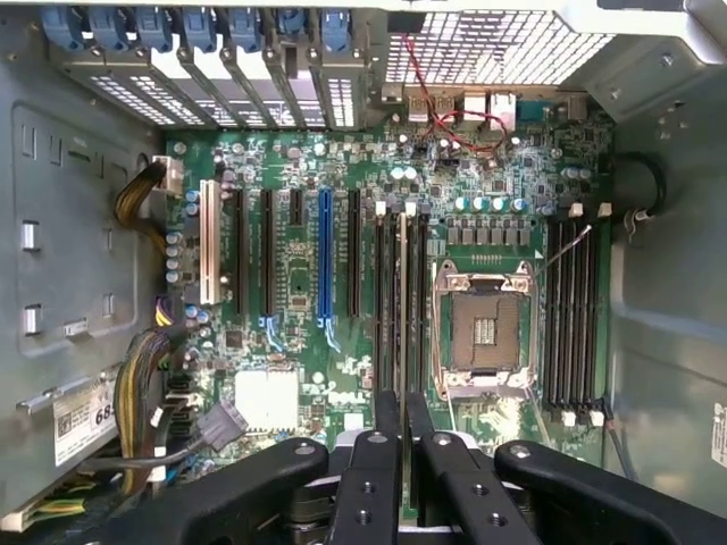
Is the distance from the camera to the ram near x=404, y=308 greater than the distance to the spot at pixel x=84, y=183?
Yes.
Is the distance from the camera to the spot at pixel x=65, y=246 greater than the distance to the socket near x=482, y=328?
No.
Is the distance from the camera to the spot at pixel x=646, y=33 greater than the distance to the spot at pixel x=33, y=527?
No.
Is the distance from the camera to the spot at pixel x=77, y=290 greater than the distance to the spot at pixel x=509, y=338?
No.
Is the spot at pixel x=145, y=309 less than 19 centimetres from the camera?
No.
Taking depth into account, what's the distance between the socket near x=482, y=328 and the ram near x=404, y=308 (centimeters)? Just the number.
5.9
